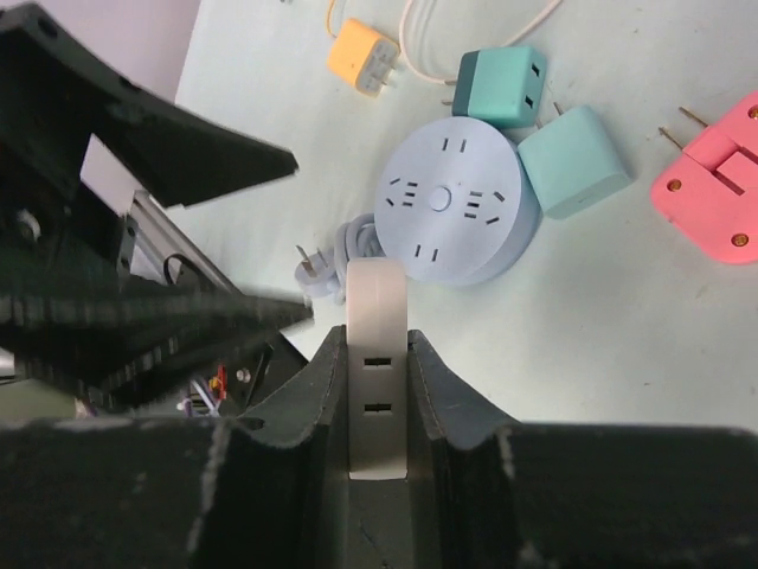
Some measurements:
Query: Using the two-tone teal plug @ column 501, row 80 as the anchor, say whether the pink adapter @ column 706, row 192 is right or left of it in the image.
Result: right
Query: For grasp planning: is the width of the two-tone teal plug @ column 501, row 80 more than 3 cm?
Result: Yep.
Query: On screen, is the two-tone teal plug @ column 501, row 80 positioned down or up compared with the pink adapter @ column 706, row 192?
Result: up
